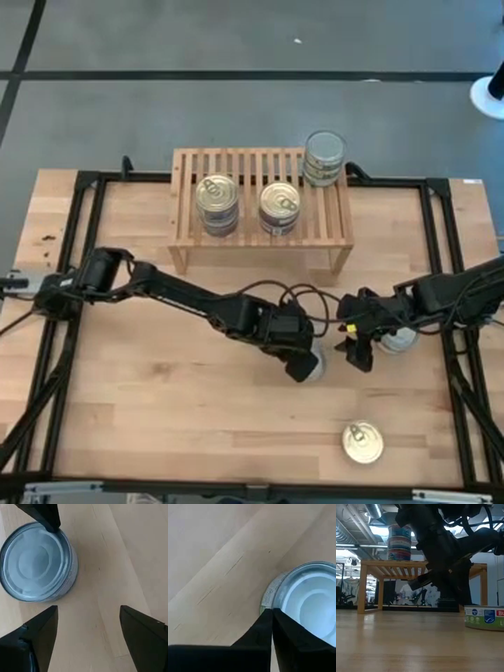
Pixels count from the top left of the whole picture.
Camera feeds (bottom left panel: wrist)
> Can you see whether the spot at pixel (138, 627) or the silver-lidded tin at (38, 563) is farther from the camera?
The silver-lidded tin at (38, 563).
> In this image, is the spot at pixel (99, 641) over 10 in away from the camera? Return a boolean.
False
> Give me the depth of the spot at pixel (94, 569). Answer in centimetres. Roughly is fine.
17 cm.
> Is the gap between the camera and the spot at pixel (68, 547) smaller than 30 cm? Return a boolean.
True
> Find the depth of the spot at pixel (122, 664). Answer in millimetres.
155 mm.
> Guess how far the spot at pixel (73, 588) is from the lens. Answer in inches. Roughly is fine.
7 in.
